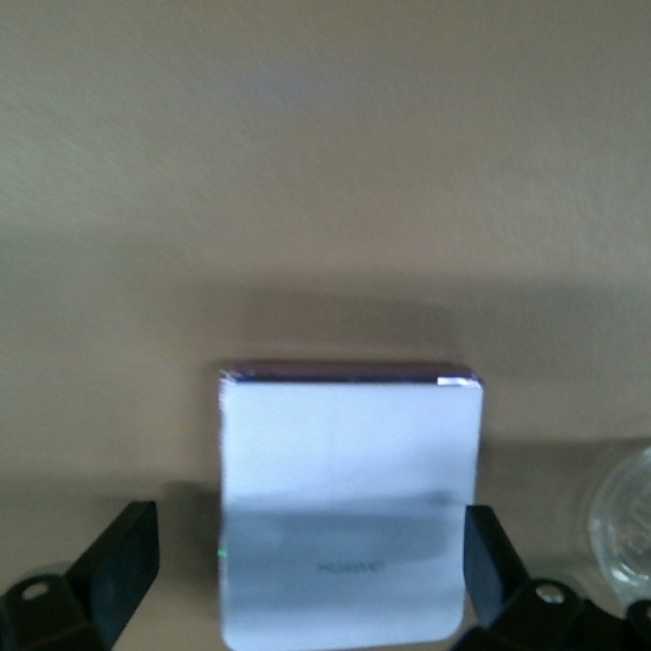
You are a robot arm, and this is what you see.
Sideways adjustment for the phone located at (347, 503) in mm? A rough figure will do. Use a full sentence.
The side-to-side move that centers the gripper on the phone located at (347, 503) is 10 mm to the right.
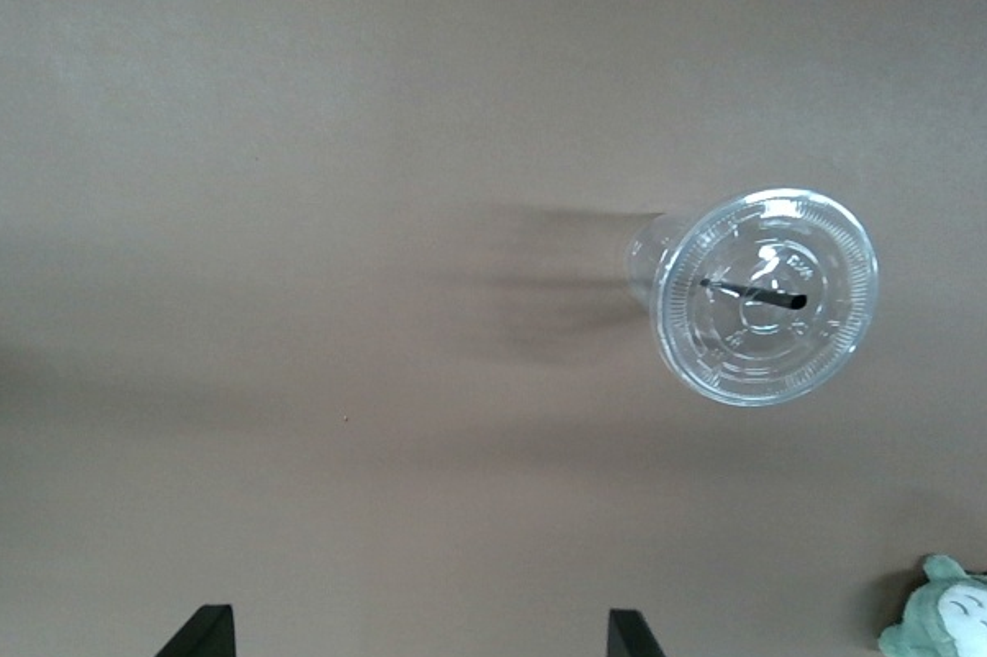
Sideways adjustment for the straw located at (761, 294) in mm? A rough figure will do. Use a full sentence.
The side-to-side move that centers the gripper on the straw located at (761, 294) is 140 mm to the right.
